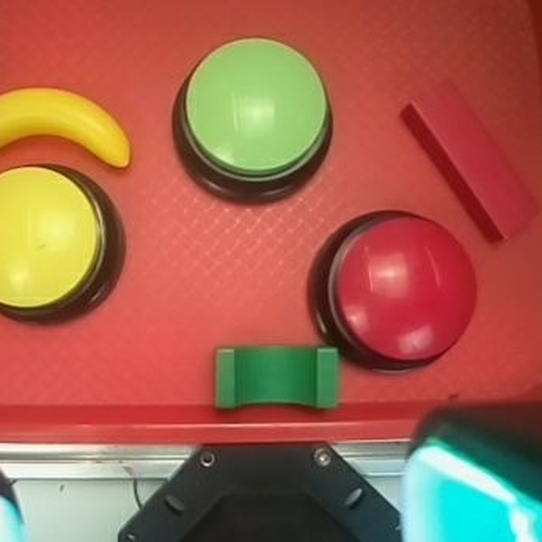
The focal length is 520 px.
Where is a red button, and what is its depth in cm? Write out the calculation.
Location: (401, 289)
Endpoints: (396, 219), (412, 360)
Size in the image = √((412 − 396)² + (360 − 219)²) = 142 px
Actual size ≈ 7.0 cm
Depth = focal length × actual size ÷ size in the image = 520 × 7.0 ÷ 142 = 25.6 cm
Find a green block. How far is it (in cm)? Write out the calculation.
Location: (275, 376)
Endpoints: (216, 377), (338, 377)
Size in the image = 338 − 216 = 122 px
Actual size ≈ 6.1 cm
Depth = focal length × actual size ÷ size in the image = 520 × 6.1 ÷ 122 = 26.0 cm
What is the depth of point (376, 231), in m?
0.26
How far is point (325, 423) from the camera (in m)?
0.27
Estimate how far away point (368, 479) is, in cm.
28.3
